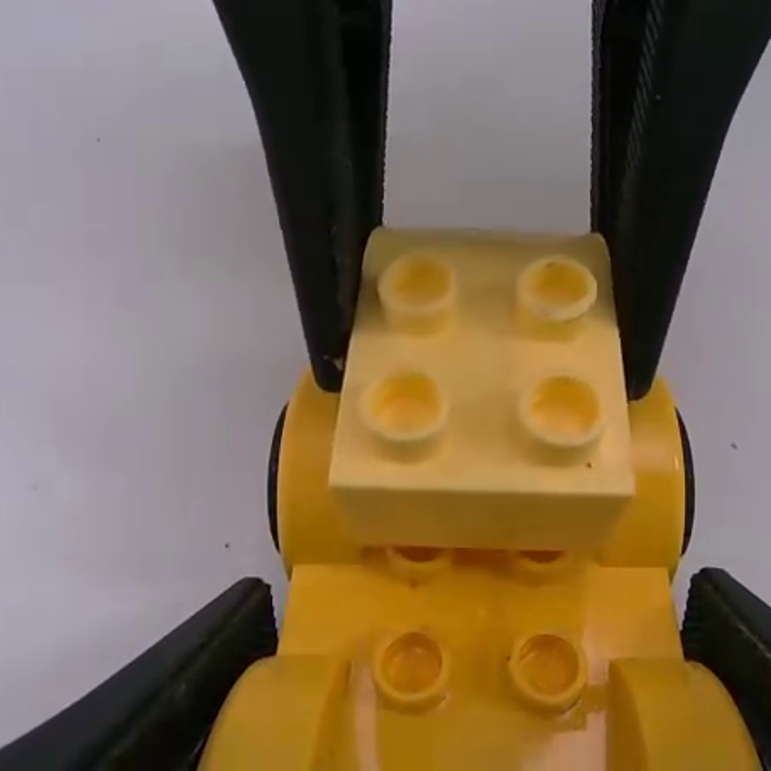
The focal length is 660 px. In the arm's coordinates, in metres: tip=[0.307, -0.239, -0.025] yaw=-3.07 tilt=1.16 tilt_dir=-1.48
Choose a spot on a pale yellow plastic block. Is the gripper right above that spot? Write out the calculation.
Pale yellow plastic block: pixel (482, 357)
Spot straight below the gripper: (479, 611)
Error right in the image: about 0.002 m
Error up in the image: about 0.019 m
Image right, in the arm's axes = (cos(yaw), sin(yaw)) = (cos(-3.07), sin(-3.07)) = (-0.997, -0.072)
Image up, in the arm's axes = (-sin(yaw), cos(yaw)) = (0.072, -0.997)
Move = error right * image right + error up * image up = 0.002 * (-0.997, -0.072) + 0.019 * (0.072, -0.997) = (-0.001, -0.019) m
Goal = tip + move = (0.307, -0.239) + (-0.001, -0.019) = (0.306, -0.258) m
Distance to move = sqrt((-0.001)^2 + (-0.019)^2) = 0.019 m
Lined up (within 0.02 m)? 0.019 < 0.02, so yes
